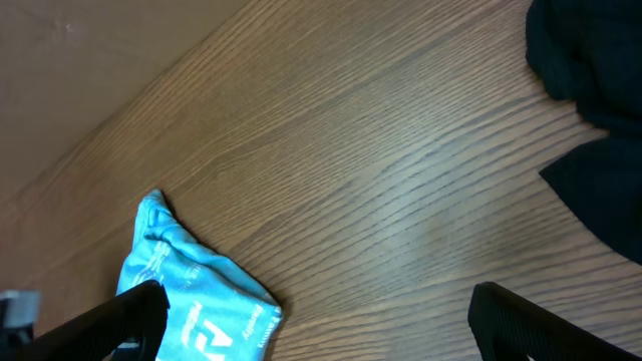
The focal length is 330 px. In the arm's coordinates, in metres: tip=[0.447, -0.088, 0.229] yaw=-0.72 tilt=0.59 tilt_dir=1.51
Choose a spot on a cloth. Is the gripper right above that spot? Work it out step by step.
Cloth: at (224, 314)
Going straight down, the gripper lands at: (413, 222)
Gap right in the picture ≈ -0.204 m
Gap up in the picture ≈ -0.110 m
Picture right, in the arm's axes = (cos(yaw), sin(yaw)) = (cos(-0.72), sin(-0.72)) = (0.752, -0.659)
Picture up, in the arm's axes = (-sin(yaw), cos(yaw)) = (0.659, 0.752)
Move = gap right × picture right + gap up × picture up = -0.204 × (0.752, -0.659) + (-0.110) × (0.659, 0.752) = (-0.226, 0.052) m
Target = tip + move = (0.447, -0.088) + (-0.226, 0.052) = (0.221, -0.036) m
Length of the move = √((-0.226)² + 0.052²) = 0.232 m
Lined up (within 0.02 m)? 0.232 ≥ 0.02, so no
